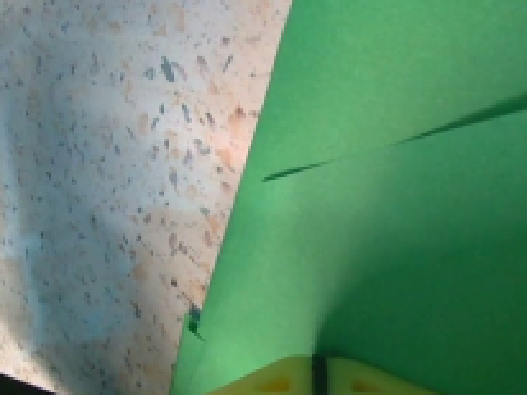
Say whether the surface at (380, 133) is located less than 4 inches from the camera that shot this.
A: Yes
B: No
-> A
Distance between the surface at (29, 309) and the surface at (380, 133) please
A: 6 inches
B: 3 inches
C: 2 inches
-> A
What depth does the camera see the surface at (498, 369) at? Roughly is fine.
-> 3 inches
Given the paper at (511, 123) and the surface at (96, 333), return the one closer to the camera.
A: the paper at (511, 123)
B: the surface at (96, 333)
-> A
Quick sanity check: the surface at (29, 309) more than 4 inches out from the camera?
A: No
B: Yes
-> B
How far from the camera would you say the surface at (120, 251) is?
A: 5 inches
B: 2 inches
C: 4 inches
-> A
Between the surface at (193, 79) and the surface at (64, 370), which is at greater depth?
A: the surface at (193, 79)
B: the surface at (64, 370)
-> B
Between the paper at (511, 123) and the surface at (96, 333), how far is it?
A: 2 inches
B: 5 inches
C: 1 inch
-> B
